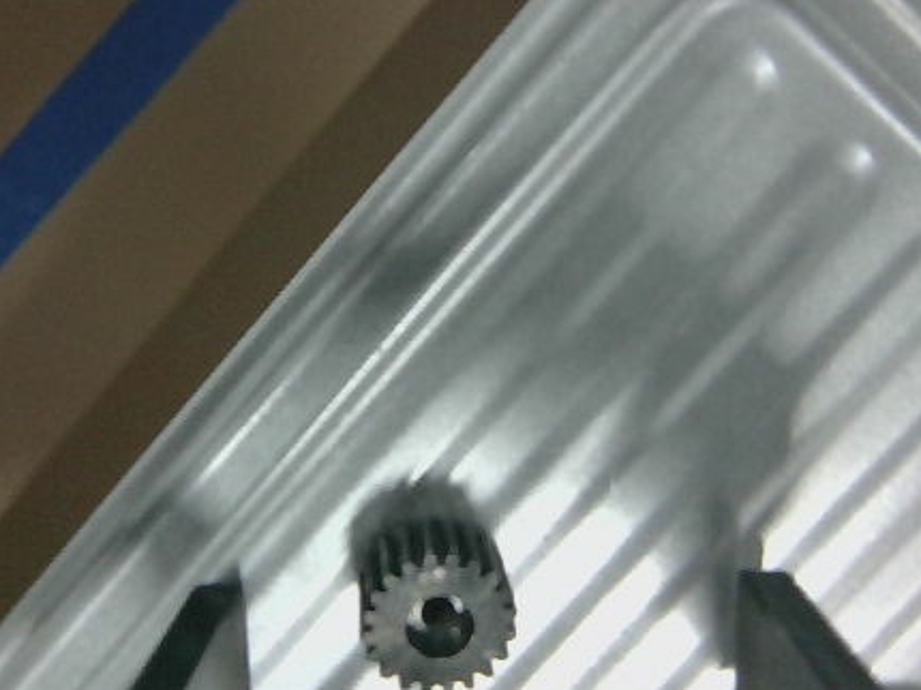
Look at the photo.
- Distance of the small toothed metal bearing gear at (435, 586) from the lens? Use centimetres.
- About 13.2 centimetres from the camera.
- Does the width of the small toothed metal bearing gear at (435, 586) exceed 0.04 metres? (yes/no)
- No.
